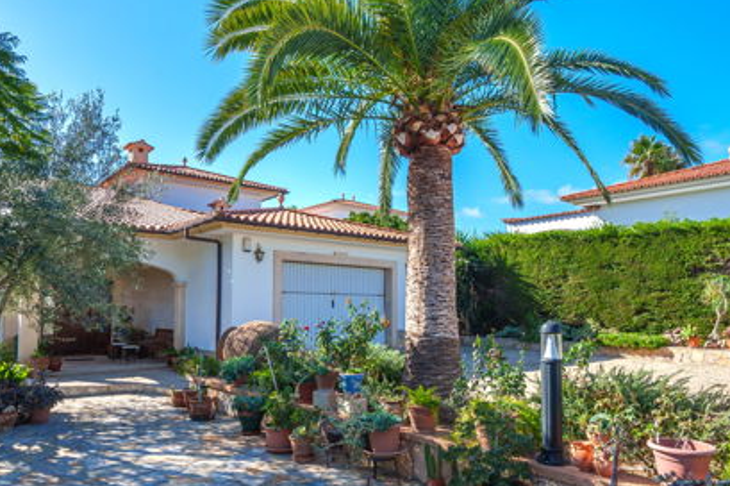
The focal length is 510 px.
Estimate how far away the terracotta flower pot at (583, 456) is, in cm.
455.5
